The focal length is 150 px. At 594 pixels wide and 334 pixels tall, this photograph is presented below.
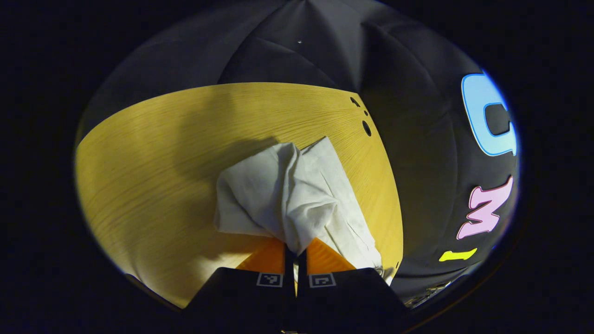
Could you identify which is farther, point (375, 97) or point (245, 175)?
point (375, 97)

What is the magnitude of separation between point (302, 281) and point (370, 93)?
0.620 meters

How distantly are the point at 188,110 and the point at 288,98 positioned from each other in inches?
5.40

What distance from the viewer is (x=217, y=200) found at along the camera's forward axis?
0.344ft

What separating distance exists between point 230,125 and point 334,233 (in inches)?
7.40

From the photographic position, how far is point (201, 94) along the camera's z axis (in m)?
0.105

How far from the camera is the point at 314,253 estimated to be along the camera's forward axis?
0.300ft

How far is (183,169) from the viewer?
89 millimetres

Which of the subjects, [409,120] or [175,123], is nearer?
[175,123]

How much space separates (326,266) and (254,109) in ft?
0.571

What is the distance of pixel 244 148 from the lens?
0.131 meters

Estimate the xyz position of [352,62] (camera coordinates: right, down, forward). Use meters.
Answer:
(0.200, -0.433, 0.368)

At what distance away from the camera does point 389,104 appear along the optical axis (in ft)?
1.331

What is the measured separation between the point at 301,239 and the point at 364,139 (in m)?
0.349

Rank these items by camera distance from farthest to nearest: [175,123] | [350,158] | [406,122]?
[406,122] > [350,158] > [175,123]

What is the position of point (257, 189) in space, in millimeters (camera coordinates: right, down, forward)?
(-34, 20, 124)

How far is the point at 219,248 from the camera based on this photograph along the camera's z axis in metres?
0.094

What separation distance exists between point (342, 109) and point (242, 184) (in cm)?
30.5

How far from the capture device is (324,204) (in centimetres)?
16.7

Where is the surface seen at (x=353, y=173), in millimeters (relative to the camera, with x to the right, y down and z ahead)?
(108, 7, 267)

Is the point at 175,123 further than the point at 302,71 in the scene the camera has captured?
No

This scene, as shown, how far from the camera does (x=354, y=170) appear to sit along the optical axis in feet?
0.890

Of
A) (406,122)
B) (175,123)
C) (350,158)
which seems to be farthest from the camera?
(406,122)
